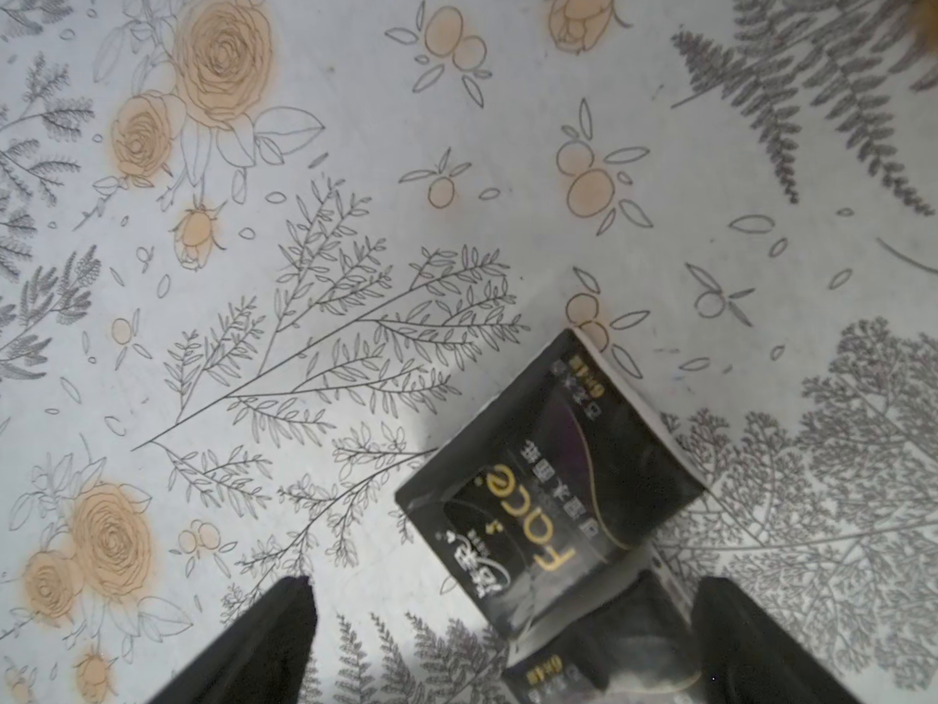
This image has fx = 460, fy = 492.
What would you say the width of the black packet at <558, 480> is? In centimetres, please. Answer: 6.2 cm
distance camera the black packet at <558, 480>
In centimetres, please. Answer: 10.9 cm
